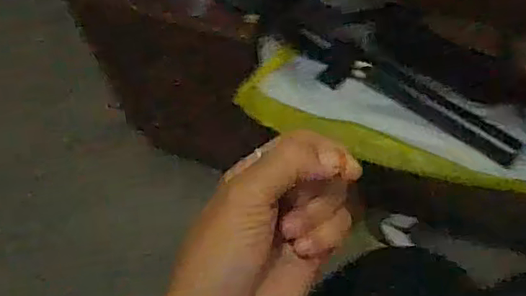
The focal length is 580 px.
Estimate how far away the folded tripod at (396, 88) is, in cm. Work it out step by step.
Endpoints: (297, 42), (523, 147)
Actual size ≈ 32.0 cm
Size in pixels = √((523 − 297)² + (147 − 42)²) = 249 px
Distance = focal length × actual size ÷ size in pixels = 580 × 32.0 ÷ 249 = 74.5 cm
